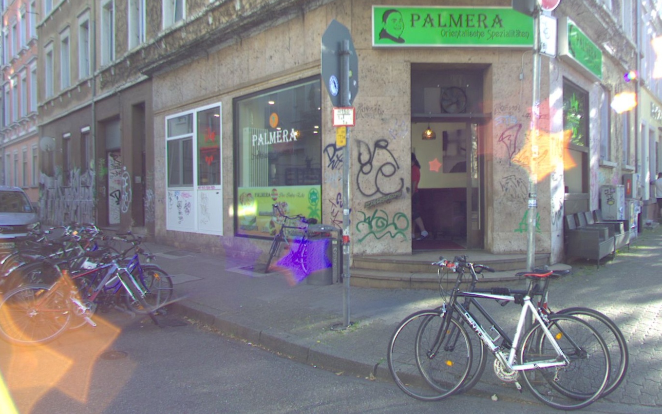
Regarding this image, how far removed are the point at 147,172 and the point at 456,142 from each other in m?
8.37

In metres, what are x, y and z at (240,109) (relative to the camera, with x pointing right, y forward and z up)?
(-1.86, 10.12, 1.95)

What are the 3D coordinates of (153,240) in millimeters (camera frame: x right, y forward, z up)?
(-4700, 13333, -860)

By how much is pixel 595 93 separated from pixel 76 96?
58.0ft

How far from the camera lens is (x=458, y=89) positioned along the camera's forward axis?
25.4ft

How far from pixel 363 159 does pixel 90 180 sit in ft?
46.3

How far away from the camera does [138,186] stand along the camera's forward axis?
14709 mm

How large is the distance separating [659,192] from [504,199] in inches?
512

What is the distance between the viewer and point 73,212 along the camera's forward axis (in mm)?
19102

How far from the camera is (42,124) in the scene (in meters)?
22.4

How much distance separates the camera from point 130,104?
14.5 meters

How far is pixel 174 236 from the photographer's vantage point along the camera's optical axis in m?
12.1

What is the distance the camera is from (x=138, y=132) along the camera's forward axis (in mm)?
14664

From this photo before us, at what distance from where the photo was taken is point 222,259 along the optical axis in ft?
33.6

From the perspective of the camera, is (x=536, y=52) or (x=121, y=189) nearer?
(x=536, y=52)

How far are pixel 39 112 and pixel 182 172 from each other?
49.9 feet

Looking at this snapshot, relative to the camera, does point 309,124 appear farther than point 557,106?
Yes

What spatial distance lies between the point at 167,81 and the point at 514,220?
358 inches

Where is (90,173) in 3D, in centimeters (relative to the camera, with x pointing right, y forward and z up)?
(-862, 1809, 117)

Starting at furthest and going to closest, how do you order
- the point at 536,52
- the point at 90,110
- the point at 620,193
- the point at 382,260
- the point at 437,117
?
the point at 90,110
the point at 620,193
the point at 437,117
the point at 382,260
the point at 536,52

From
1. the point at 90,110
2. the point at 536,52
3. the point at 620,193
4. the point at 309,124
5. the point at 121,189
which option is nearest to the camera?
the point at 536,52

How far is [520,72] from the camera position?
7.28m

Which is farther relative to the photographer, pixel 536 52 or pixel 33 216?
pixel 33 216
